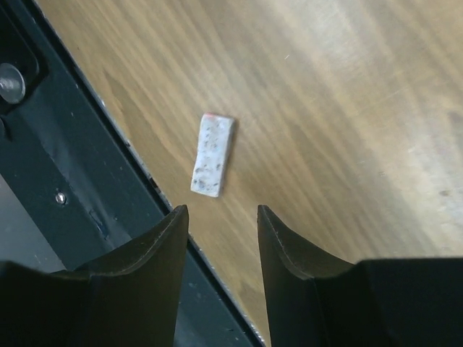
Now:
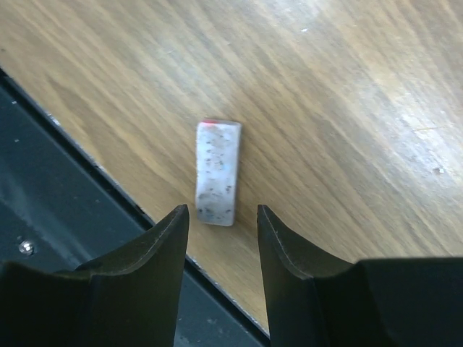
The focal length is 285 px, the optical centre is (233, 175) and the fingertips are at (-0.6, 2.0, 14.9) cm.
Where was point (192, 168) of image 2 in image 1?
[194, 149]
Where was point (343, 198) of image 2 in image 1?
[306, 188]
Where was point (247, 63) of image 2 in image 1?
[244, 76]
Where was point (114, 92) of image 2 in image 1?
[148, 86]
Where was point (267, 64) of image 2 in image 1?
[259, 78]
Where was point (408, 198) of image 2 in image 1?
[356, 195]
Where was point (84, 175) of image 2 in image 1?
[115, 146]
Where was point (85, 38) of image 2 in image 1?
[134, 45]
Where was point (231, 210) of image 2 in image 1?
[218, 184]
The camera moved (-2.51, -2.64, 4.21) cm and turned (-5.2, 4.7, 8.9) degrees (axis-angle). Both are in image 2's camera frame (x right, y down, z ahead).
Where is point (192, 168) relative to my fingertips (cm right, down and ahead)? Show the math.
Same point in image 1: (194, 149)
Lens distortion: small
With the camera's turn undone = (194, 149) rotated by (5.2, -4.7, -8.9) degrees = (164, 131)
Parallax in y = 131 - 168 = -37 px
Pixels from centre = 131 - 175 = -44 px
Depth = (focal length * move down - pixels from centre * move ahead) / parallax = (285 * (-2.64) - (-44) * 4.21) / (-37) = (-752.4 - (-185.24)) / (-37) = -567.16 / (-37) = 15.3 cm
Right of the camera = (x - centre x) * depth / focal length = (192 - 233) * 15.3 / 285 = -2.2 cm
Down from the camera = (y - centre y) * depth / focal length = (168 - 175) * 15.3 / 285 = -0.4 cm
Offset = (right, down, depth) - fingertips = (-2.2, -0.4, 15.3) - (-0.6, 2.0, 14.9) = (-1.6, -2.4, 0.4) cm
Would closing now pinch that exact spot? no
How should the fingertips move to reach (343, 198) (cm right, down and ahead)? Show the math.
Same point in image 1: (306, 188)
Lens distortion: small
With the camera's turn undone = (306, 188) rotated by (5.2, -4.7, -8.9) degrees = (281, 153)
Parallax in x = 281 - 343 = -62 px
Pixels from centre = 281 - 233 = 48 px
Depth = (focal length * move right - pixels from centre * move ahead) / parallax = (285 * (-2.51) - 48 * 4.21) / (-62) = (-715.35 - 202.08) / (-62) = -917.43 / (-62) = 14.8 cm
Right of the camera = (x - centre x) * depth / focal length = (343 - 233) * 14.8 / 285 = 5.7 cm
Down from the camera = (y - centre y) * depth / focal length = (198 - 175) * 14.8 / 285 = 1.2 cm
Offset = (right, down, depth) - fingertips = (5.7, 1.2, 14.8) - (-0.6, 2.0, 14.9) = (6.3, -0.8, -0.1) cm
Would closing now pinch that exact spot? no
